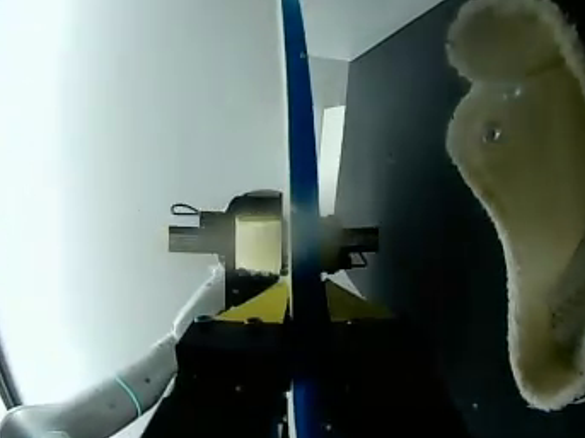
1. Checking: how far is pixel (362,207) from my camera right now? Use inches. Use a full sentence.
Pixel (362,207) has a depth from the camera of 21.3 inches.
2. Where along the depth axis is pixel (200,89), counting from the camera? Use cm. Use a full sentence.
In camera coordinates, pixel (200,89) has a depth of 117.2 centimetres.
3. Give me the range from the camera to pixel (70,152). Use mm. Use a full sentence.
The estimated depth of pixel (70,152) from the camera is 1173 millimetres.
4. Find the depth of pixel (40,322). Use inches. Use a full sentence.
From the viewpoint of this photo, pixel (40,322) is 53.2 inches away.
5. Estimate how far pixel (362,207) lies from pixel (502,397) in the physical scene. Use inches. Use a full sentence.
The real-world distance between pixel (502,397) and pixel (362,207) is approximately 14.7 inches.
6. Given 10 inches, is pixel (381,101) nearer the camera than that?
no
